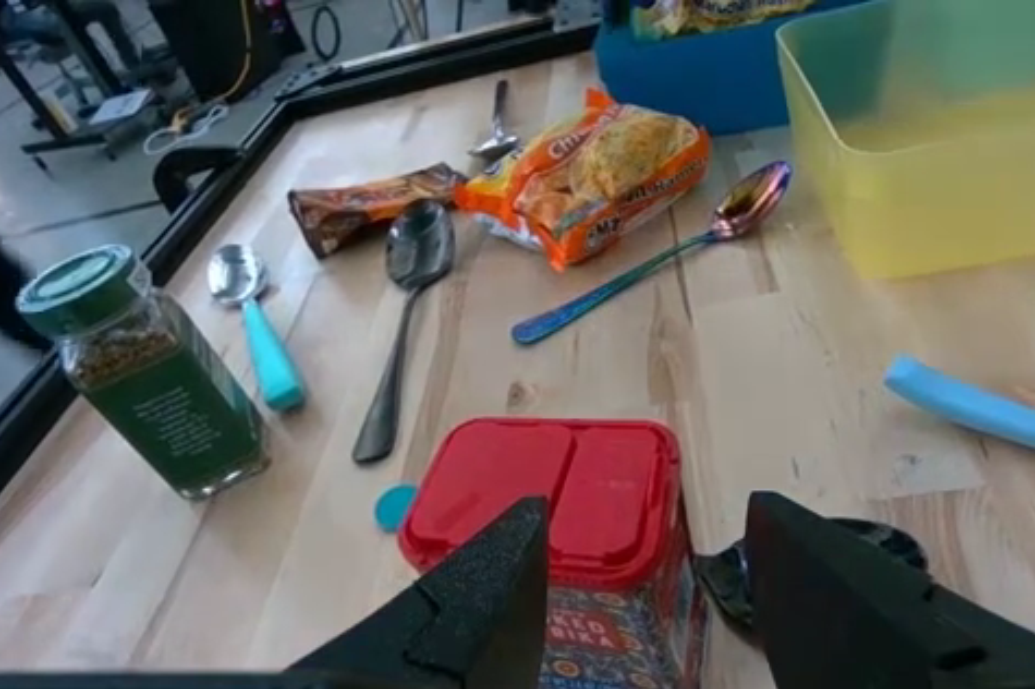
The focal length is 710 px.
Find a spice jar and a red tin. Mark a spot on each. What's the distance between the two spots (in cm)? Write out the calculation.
Spice jar: pixel (144, 371), depth ≈ 27.8 cm
Red tin: pixel (574, 535), depth ≈ 15.7 cm
Offset in the image plane ≈ 17.7 cm
Depth offset = 27.8 − 15.7 = 12.1 cm
Distance = √(offset in the image plane² + depth offset²) = √(17.7² + 12.1²) = 21.4 cm
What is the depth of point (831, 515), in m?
0.24
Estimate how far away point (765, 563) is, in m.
0.09
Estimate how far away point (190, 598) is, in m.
0.28
